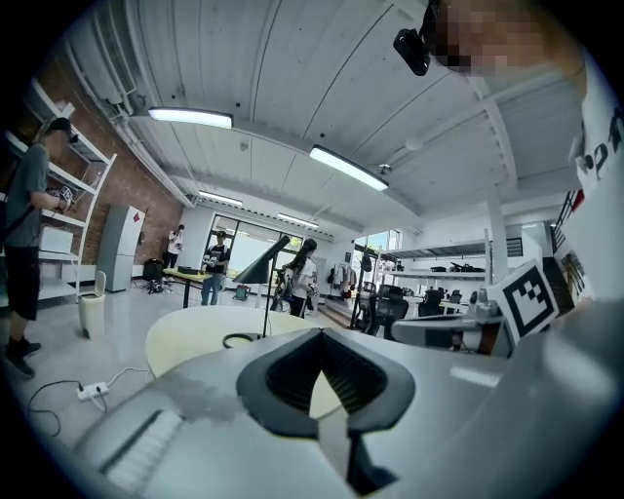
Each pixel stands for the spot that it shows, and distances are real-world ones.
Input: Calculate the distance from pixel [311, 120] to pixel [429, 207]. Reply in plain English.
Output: approx 8.0 feet
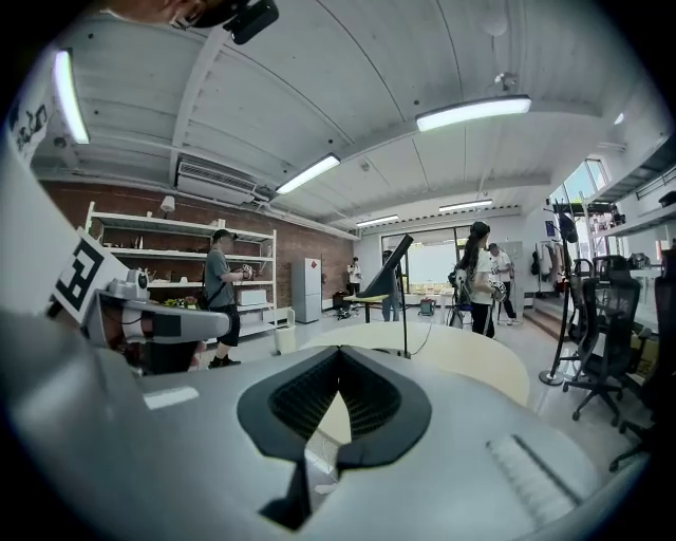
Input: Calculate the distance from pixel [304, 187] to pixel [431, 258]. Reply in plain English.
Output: approx 12.9 feet
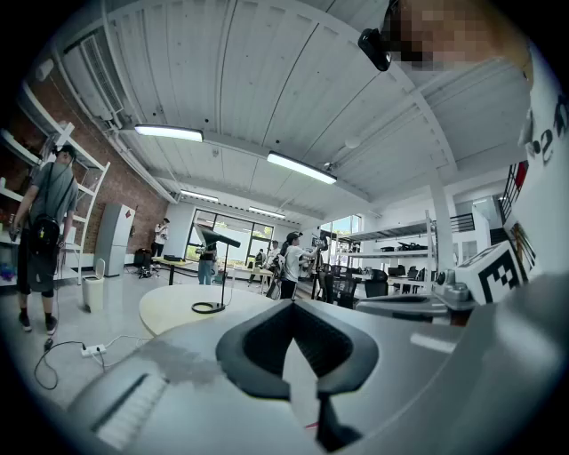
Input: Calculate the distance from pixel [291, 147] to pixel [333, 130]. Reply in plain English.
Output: approx 2.1 feet
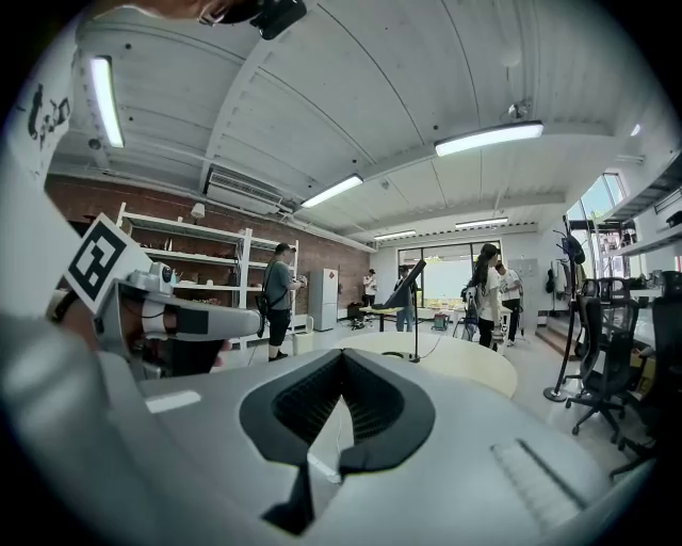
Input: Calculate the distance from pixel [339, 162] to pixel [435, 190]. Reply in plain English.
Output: approx 5.4 feet
